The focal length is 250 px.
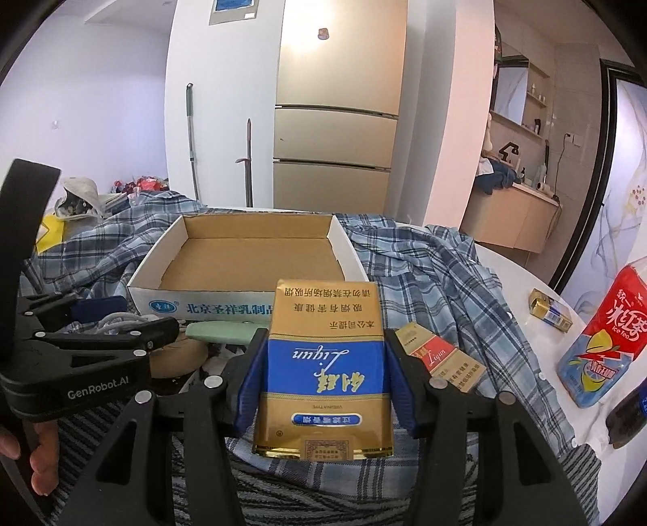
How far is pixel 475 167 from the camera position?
102.7cm

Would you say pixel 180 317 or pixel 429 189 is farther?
pixel 429 189

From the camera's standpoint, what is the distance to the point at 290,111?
87.9 centimetres

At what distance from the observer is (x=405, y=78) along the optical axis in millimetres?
1139

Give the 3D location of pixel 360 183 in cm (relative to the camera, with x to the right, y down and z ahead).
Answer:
(16.9, -38.6, 104.8)

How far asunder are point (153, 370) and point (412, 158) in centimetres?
160.7

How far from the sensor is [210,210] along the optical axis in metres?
0.43

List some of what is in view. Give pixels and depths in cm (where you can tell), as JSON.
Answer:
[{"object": "ice tea carton", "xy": [602, 336]}, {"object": "white table", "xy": [514, 276], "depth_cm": 36.3}, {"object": "tray", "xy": [250, 303], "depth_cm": 21.4}, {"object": "gold-and-blue cigarette pack", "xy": [324, 356], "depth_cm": 10.0}]

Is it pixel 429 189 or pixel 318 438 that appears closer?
pixel 318 438

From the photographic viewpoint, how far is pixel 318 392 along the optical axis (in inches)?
3.54

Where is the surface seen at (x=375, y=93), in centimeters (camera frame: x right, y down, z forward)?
(22.0, -72.9, 81.9)

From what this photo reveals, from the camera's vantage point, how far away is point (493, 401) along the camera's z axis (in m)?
0.06

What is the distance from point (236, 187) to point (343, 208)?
0.88 metres

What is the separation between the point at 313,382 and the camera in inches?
3.64

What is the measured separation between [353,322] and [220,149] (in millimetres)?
1699

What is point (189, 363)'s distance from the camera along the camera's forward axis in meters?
0.15

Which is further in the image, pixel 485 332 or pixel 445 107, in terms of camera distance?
pixel 445 107

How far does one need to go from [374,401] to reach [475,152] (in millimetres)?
1338
